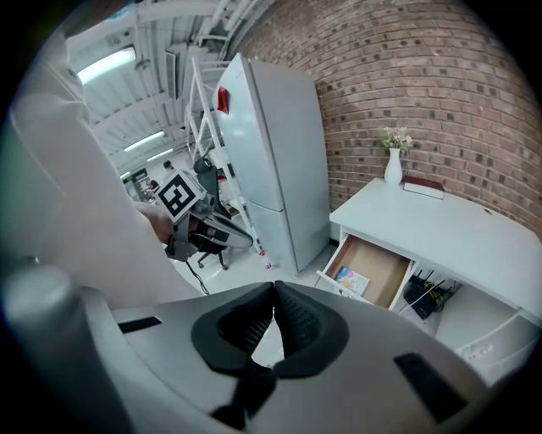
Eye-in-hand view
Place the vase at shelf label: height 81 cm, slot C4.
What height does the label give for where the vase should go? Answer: The label gives a height of 81 cm.
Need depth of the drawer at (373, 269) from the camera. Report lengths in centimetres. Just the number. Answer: 46.8
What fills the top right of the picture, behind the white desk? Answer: It is a brick wall.
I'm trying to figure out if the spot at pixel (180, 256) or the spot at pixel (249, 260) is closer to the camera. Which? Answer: spot at pixel (180, 256)
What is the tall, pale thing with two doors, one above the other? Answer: It is a refrigerator.
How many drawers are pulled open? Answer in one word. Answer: One
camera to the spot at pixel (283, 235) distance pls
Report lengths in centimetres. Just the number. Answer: 91.0
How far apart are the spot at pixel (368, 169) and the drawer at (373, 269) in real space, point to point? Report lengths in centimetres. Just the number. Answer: 69.5
